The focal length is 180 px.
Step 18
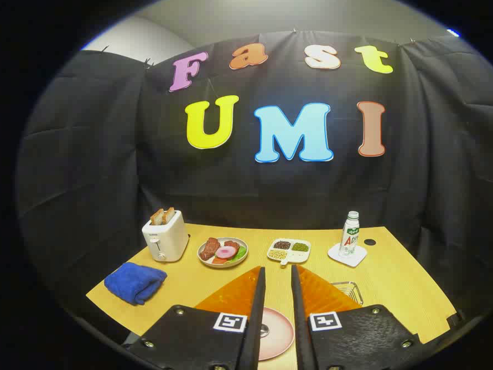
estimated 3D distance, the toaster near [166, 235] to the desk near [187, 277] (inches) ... 7
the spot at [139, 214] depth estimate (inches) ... 44
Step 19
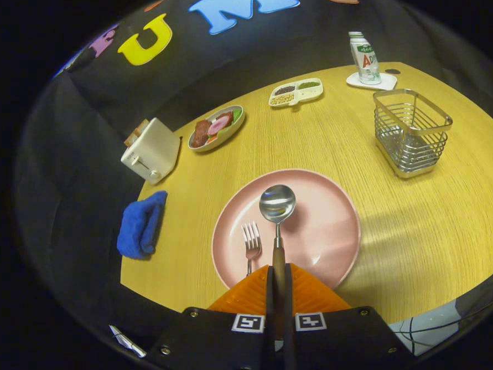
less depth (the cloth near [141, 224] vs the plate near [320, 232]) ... plate
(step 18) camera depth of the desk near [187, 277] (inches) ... 21
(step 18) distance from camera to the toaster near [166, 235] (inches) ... 24
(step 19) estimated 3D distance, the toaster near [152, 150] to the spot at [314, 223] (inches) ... 20
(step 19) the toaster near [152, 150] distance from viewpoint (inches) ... 19
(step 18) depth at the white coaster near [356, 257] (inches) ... 21
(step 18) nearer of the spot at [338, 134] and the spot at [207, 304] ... spot at [207, 304]
